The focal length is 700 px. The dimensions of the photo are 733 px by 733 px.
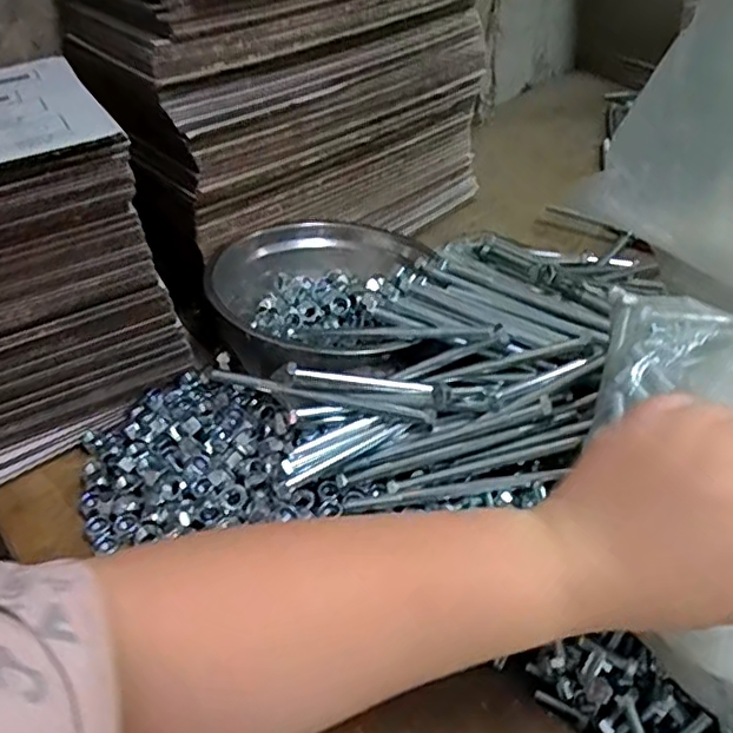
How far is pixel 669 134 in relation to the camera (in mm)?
452

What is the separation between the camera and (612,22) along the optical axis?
114.8 cm

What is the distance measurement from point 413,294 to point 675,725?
327 millimetres

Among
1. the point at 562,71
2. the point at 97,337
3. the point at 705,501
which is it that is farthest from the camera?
the point at 562,71

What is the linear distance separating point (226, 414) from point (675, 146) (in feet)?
1.212

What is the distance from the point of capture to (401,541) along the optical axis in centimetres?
26.1

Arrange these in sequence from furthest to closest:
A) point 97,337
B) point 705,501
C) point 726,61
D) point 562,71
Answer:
point 562,71 > point 97,337 > point 726,61 > point 705,501

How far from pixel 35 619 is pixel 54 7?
64.5 centimetres

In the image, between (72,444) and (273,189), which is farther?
(273,189)

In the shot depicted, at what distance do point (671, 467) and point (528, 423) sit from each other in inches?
8.85

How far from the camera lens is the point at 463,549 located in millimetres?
260

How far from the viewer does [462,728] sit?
0.383m

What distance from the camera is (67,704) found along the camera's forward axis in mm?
212

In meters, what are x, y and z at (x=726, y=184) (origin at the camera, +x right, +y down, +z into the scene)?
(0.231, -0.117, 0.451)

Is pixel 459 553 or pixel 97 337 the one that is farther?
pixel 97 337

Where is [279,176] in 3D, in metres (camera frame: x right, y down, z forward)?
(-0.078, -0.172, 0.636)

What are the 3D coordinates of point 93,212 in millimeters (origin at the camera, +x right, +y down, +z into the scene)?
(-184, -104, 476)

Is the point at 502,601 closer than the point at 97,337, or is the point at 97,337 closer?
the point at 502,601

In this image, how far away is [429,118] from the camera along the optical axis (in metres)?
0.725

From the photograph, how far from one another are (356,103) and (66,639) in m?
0.550

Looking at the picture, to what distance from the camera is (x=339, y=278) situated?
2.187ft

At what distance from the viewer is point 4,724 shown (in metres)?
0.200

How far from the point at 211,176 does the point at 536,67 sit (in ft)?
2.435
